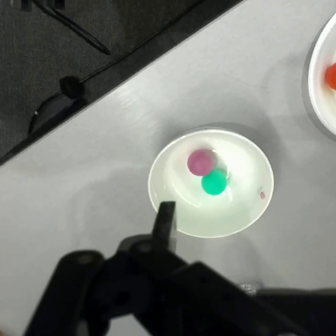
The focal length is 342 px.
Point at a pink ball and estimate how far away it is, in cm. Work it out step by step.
Location: (201, 162)
Edges: (187, 162), (215, 162)
Apparent size = 215 - 187 = 28 px
Actual size ~ 4.3 cm
Distance = focal length * actual size / apparent size = 342 * 4.3 / 28 = 52.5 cm
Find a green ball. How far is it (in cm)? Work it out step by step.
Location: (213, 182)
Edges: (204, 191), (225, 174)
Apparent size = sqrt((225 - 204)**2 + (191 - 174)**2) = 27 px
Actual size ~ 4.1 cm
Distance = focal length * actual size / apparent size = 342 * 4.1 / 27 = 51.9 cm
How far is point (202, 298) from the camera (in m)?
0.09
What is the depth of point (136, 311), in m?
0.12
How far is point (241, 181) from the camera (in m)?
0.55
